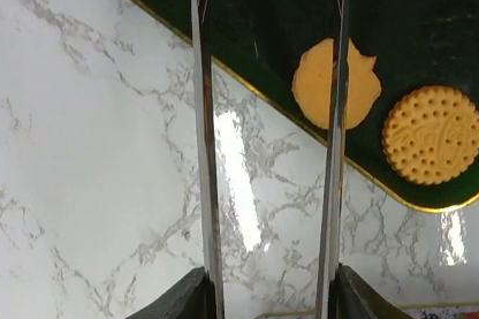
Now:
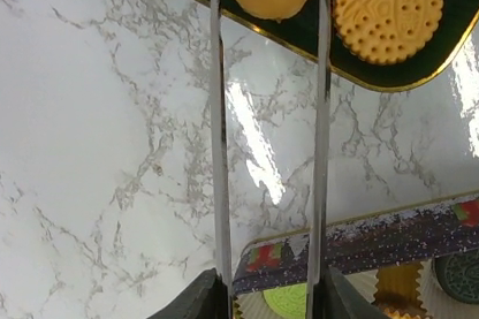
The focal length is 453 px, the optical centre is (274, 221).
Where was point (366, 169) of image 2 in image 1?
[383, 267]
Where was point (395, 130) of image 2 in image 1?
[416, 238]
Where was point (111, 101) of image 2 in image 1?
[154, 165]
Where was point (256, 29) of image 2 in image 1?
[314, 135]
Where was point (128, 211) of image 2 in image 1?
[147, 267]
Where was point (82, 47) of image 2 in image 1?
[138, 111]
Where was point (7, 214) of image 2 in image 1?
[22, 249]
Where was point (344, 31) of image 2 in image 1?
[391, 150]
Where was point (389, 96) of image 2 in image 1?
[416, 208]
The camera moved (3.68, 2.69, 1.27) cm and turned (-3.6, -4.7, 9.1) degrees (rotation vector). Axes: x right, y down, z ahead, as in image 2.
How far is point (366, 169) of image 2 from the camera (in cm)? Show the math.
Same point in image 1: (383, 267)
Lens distortion: small
Without the rotation = (383, 267) rotated by (3.6, 4.7, -9.1) degrees = (426, 218)
Disparity in x = 426 − 366 = 60 px
Pixels from centre = 426 − 274 = 152 px
Depth = (focal length × move right − pixels from centre × move ahead) ÷ disparity = (453 × 3.68 − 152 × 1.27) ÷ 60 = (1667.04 − 193.04) ÷ 60 = 1474 ÷ 60 = 24.6 cm
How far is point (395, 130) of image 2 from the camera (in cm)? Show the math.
Same point in image 1: (416, 238)
Lens distortion: small
Without the rotation = (416, 238) rotated by (3.6, 4.7, -9.1) degrees = (457, 183)
Disparity in x = 457 − 395 = 62 px
Pixels from centre = 457 − 274 = 183 px
Depth = (focal length × move right − pixels from centre × move ahead) ÷ disparity = (453 × 3.68 − 183 × 1.27) ÷ 62 = (1667.04 − 232.41) ÷ 62 = 1434.63 ÷ 62 = 23.1 cm
